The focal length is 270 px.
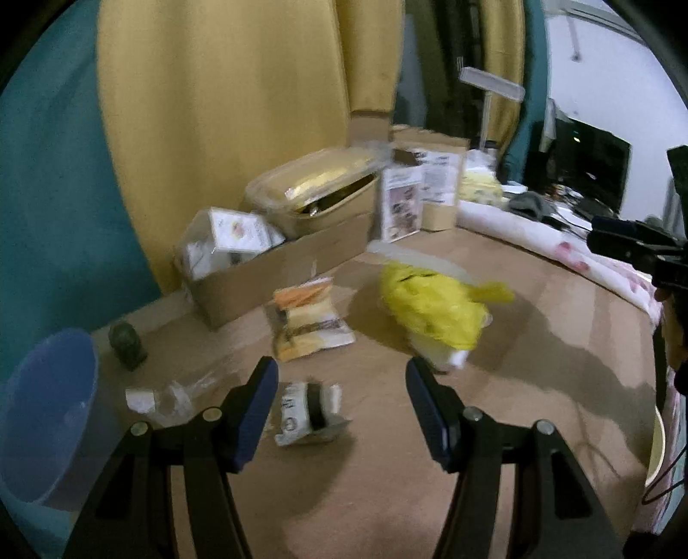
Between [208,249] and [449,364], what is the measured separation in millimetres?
248

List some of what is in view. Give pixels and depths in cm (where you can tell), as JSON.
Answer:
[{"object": "table", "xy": [387, 495], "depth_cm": 13.8}, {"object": "crumpled wrapper", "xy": [308, 413], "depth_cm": 16.4}, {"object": "snack packet", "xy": [308, 320], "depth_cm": 23.4}, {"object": "blue bowl", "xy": [45, 413]}]

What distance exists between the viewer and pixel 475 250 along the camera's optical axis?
1.350 feet

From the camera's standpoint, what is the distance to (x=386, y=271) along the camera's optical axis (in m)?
0.261

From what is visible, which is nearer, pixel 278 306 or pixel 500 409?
pixel 500 409

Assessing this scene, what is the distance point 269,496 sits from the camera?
137 millimetres

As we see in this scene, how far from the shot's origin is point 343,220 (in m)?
0.333

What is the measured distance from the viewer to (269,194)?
0.290 metres

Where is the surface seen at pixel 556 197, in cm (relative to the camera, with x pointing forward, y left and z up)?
(72.0, -84.2, 37.4)

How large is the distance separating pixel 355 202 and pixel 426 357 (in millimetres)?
214

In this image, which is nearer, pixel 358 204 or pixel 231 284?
pixel 231 284

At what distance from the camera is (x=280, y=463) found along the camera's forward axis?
0.521 ft

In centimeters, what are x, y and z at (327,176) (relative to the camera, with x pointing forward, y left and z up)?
(29.9, 1.6, 14.2)

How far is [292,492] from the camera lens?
0.141 m

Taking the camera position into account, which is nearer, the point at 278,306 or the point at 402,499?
the point at 402,499

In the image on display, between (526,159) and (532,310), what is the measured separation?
849 mm

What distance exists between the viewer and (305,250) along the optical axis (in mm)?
308

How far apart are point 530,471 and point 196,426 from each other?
0.339 ft
